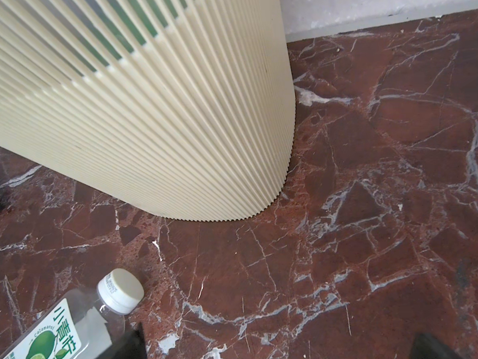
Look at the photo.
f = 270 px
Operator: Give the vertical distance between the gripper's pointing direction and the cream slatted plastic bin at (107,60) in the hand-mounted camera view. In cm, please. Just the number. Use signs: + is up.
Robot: 8
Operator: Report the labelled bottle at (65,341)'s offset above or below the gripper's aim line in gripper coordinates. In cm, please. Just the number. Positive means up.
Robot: -13
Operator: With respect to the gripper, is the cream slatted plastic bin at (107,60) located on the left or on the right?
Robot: left
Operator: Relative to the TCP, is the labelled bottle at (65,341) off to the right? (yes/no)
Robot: No.
